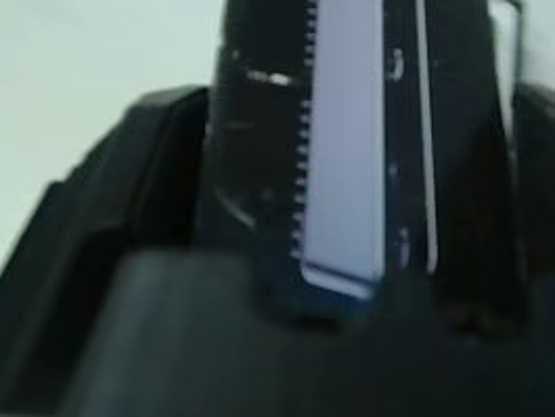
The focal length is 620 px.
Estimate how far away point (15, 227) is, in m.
0.20
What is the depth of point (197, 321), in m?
0.05
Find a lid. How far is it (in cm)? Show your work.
Pixel: (357, 68)
Opposite edges: (214, 76), (495, 76)
Span in pixels = 495 - 214 = 281 px
Physical span ≈ 5.0 cm
Depth = focal length * physical span / span in pixels = 620 * 5.0 / 281 = 11.0 cm
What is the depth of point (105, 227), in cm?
7.3
